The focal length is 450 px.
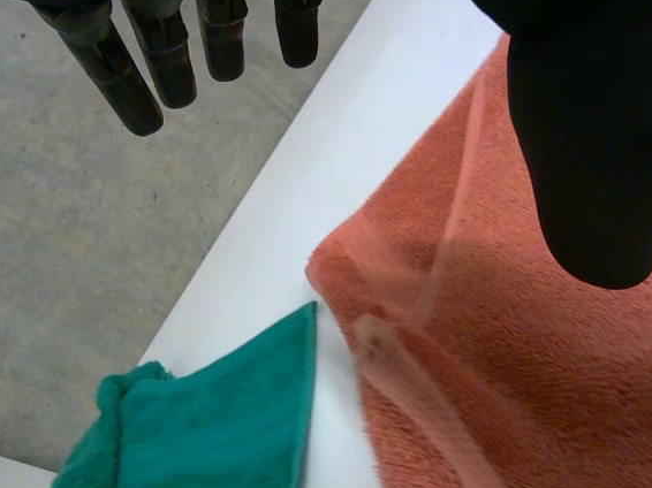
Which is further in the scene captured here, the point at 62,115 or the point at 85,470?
the point at 62,115

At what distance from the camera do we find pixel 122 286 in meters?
0.564

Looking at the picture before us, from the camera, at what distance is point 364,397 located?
226 millimetres

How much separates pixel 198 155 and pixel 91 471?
0.389 m

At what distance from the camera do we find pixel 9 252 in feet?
1.618

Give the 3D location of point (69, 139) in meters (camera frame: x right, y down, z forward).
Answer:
(-0.296, -0.120, 0.508)

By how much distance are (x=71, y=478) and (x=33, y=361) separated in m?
0.265

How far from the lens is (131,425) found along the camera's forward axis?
1.166 feet

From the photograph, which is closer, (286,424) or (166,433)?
(286,424)

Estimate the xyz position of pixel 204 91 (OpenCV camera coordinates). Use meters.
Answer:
(-0.158, -0.198, 0.579)

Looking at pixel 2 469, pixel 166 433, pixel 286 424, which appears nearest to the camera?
pixel 286 424

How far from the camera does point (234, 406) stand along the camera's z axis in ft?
1.017

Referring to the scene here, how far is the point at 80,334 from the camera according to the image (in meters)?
0.545

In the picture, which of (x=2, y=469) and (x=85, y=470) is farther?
(x=2, y=469)

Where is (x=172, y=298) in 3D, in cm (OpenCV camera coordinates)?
(-20.5, 7.3, 59.8)

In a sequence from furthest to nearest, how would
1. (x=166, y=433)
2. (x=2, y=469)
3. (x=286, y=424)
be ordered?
(x=2, y=469), (x=166, y=433), (x=286, y=424)

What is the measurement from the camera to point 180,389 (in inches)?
14.14

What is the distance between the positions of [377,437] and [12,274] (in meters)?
0.480

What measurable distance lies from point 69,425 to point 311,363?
44.1 cm

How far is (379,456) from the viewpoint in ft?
0.667

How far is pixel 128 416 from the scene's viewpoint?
0.365m

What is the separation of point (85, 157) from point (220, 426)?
37.6 centimetres

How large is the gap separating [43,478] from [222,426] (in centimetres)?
36.8
